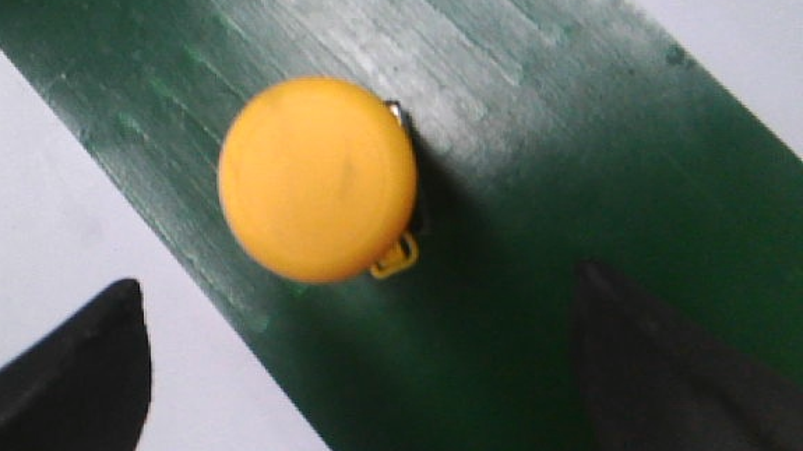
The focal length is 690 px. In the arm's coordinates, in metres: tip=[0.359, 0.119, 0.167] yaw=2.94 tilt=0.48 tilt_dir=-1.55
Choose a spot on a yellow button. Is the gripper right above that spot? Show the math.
Yellow button: at (317, 159)
Spot straight below the gripper: (401, 276)
Offset right in the picture ≈ -0.010 m
Offset up in the picture ≈ 0.029 m
Picture right, in the arm's axes = (cos(yaw), sin(yaw)) = (cos(2.94), sin(2.94)) = (-0.980, 0.200)
Picture up, in the arm's axes = (-sin(yaw), cos(yaw)) = (-0.200, -0.980)
Move = offset right * picture right + offset up * picture up = -0.010 * (-0.980, 0.200) + 0.029 * (-0.200, -0.980) = (0.004, -0.030) m
Target = tip + move = (0.359, 0.119) + (0.004, -0.030) = (0.363, 0.089) m
Length of the move = sqrt(0.004^2 + (-0.030)^2) = 0.030 m
Lined up (within 0.02 m)? 0.030 >= 0.02, so no
